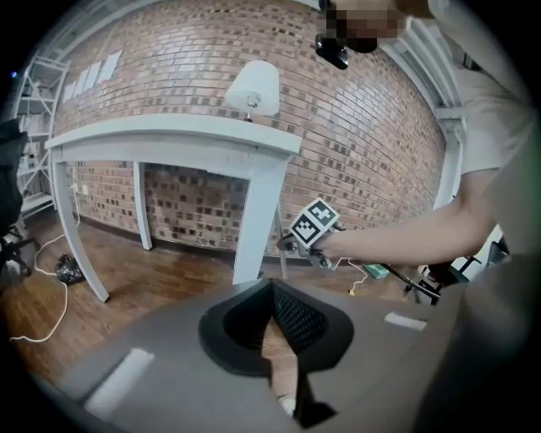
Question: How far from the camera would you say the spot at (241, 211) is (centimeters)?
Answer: Roughly 81.8 cm.

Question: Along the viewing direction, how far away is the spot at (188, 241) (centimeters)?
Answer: Depth: 83.2 cm.

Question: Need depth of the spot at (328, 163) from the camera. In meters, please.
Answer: The camera is 0.798 m from the spot at (328, 163).

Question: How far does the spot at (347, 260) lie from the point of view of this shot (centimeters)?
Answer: Roughly 117.2 cm from the viewpoint.

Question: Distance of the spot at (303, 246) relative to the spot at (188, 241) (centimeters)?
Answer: Just about 87.7 cm.

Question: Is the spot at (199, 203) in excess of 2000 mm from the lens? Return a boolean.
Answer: false

